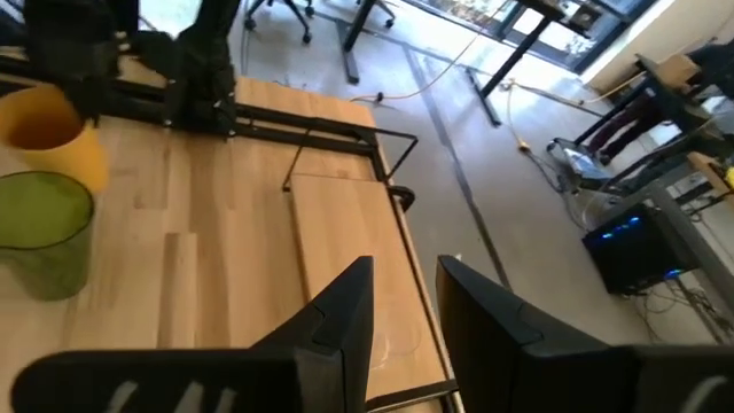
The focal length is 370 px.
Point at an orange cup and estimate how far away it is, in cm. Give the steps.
Pixel: (47, 135)
Edges: (31, 168), (77, 114)
Apparent span = sqrt((77 - 31)^2 + (168 - 114)^2) = 71 px
Physical span: about 7.2 cm
Distance = focal length * physical span / apparent span = 370 * 7.2 / 71 = 37.5 cm
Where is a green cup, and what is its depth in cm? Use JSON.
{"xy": [47, 202], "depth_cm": 39.2}
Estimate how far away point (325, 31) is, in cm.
291.6
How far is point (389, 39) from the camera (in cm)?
337.9
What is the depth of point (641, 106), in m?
3.36
